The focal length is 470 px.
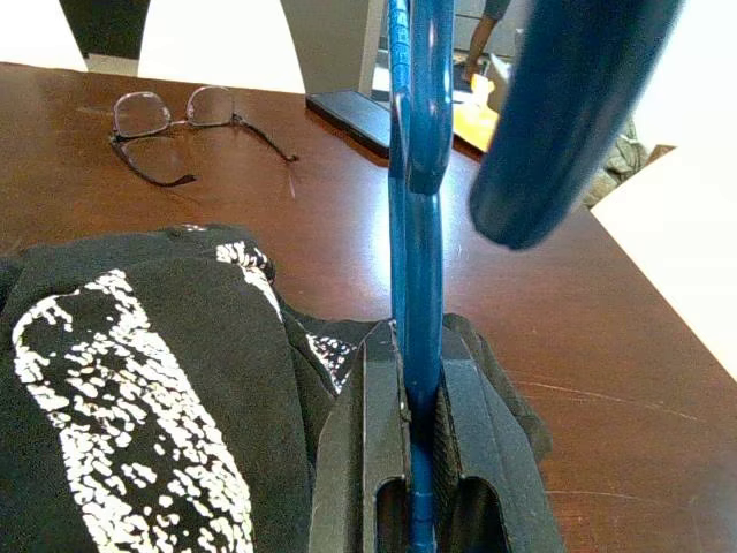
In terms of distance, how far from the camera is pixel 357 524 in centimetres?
6.0

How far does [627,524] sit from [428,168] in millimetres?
226

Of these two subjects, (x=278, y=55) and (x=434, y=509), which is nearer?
(x=434, y=509)

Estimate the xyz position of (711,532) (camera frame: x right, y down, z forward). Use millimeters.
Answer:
(160, 125, 218)

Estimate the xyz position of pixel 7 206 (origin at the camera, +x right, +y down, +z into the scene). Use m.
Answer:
(-0.265, -0.044, 0.338)

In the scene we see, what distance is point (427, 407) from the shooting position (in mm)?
80

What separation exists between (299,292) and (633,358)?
22.8 centimetres

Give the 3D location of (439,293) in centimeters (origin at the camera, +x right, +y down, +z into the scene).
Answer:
(1.1, 0.4, 7.6)

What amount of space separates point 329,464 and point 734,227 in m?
0.54

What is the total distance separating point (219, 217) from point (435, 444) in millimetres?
324

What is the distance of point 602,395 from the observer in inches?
10.93

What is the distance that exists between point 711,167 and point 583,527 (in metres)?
0.45

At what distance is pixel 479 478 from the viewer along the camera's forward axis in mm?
64

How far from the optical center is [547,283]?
36.6 centimetres

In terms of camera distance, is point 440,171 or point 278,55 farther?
point 278,55

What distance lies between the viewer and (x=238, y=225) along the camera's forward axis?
1.184ft

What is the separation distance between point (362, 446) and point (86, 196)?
376mm

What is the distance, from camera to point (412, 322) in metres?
0.08

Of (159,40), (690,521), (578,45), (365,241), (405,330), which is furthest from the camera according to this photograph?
(159,40)

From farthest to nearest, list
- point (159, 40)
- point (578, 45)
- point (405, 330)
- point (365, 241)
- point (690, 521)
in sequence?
point (159, 40) → point (365, 241) → point (690, 521) → point (405, 330) → point (578, 45)

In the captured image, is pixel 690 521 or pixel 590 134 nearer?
pixel 590 134

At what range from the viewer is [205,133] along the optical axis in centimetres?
48.3

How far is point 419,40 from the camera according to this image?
0.07m
